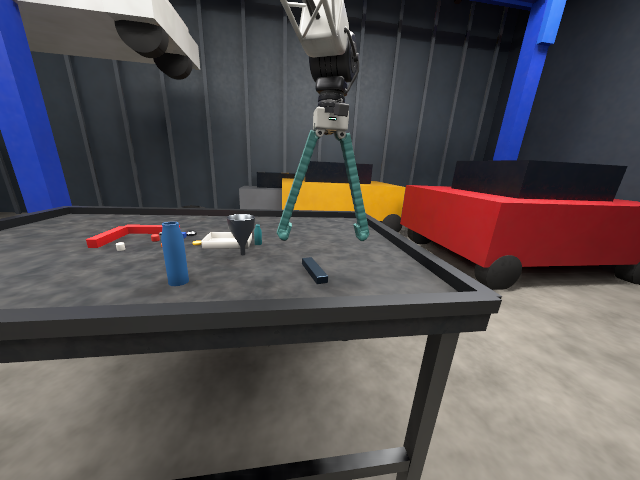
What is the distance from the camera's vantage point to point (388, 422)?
1.134 meters

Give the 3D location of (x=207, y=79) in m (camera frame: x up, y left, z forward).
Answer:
(2.947, 2.066, 4.369)

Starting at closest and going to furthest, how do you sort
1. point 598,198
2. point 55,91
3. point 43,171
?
1. point 43,171
2. point 598,198
3. point 55,91

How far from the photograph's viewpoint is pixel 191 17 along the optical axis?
4069 mm

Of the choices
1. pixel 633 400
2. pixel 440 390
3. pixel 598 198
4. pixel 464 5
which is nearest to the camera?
pixel 440 390

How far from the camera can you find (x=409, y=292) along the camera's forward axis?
617 mm

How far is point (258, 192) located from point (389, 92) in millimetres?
3376

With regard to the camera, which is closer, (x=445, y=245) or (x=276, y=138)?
(x=445, y=245)

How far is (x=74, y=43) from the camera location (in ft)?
8.037

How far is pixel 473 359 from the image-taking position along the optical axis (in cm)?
154.0

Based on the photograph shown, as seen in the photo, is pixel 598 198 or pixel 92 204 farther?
pixel 92 204

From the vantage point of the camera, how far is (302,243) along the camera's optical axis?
37.54 inches

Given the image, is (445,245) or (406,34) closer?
(445,245)

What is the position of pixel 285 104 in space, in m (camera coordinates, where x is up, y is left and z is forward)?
(2.594, 0.660, 4.555)

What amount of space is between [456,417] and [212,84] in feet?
18.447

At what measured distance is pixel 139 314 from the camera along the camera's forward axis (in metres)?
0.425

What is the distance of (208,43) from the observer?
165.79 inches

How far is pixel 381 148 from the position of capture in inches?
205.08

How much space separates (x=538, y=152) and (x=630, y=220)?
100.13 inches

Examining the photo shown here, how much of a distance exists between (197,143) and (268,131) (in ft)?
4.596

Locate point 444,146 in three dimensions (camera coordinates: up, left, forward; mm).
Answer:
(2078, -2767, 5288)

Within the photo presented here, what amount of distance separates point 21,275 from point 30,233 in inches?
18.95

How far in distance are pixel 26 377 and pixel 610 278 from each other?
535.8 centimetres
